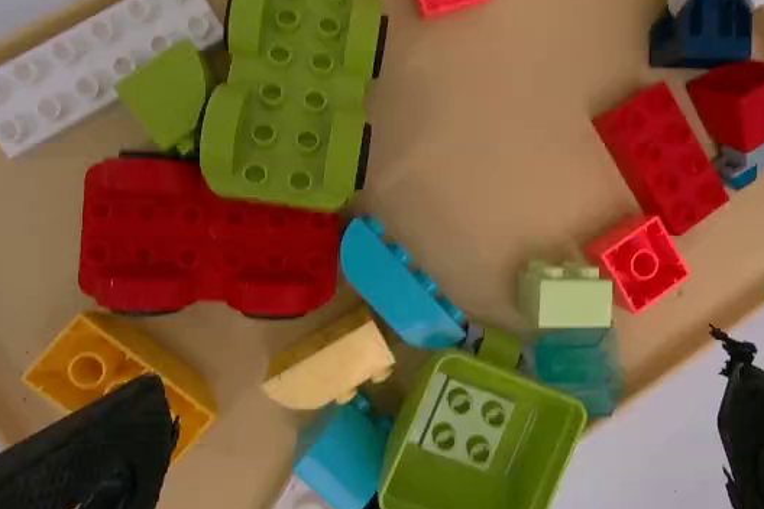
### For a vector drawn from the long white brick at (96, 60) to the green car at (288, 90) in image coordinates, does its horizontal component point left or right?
right

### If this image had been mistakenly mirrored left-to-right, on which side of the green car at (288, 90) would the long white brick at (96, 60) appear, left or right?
right

